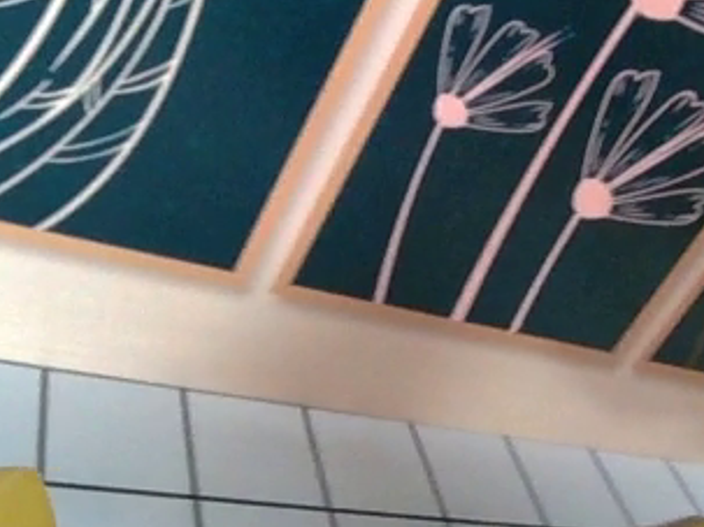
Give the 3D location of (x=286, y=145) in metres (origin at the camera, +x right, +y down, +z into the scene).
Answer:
(-0.042, -0.077, 0.594)

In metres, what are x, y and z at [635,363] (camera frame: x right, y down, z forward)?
(0.253, 0.088, 0.816)

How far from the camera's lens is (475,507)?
744mm

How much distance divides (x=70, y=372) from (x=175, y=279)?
0.345 ft

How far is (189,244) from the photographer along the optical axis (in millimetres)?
625

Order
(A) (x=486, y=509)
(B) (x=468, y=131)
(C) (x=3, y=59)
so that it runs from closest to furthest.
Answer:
(C) (x=3, y=59), (B) (x=468, y=131), (A) (x=486, y=509)

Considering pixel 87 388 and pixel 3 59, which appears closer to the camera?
pixel 3 59

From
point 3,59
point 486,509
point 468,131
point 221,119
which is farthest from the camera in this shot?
point 486,509

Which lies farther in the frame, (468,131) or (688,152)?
(688,152)

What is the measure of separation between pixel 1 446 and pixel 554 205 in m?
0.409

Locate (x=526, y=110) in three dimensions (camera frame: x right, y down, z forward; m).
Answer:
(0.120, -0.106, 0.621)

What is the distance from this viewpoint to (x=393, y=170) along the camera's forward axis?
0.625 metres

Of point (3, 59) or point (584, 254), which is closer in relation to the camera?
point (3, 59)

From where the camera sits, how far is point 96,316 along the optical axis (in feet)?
2.114

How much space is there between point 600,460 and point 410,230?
1.146 feet

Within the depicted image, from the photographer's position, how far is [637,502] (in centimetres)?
84.1

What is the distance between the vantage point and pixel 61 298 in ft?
2.060

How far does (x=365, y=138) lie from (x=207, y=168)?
104mm

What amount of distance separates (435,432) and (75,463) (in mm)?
308

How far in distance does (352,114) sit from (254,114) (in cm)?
6.3

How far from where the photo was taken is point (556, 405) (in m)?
0.824

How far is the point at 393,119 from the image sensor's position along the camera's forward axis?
0.600 m

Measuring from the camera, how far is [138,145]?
57.0cm
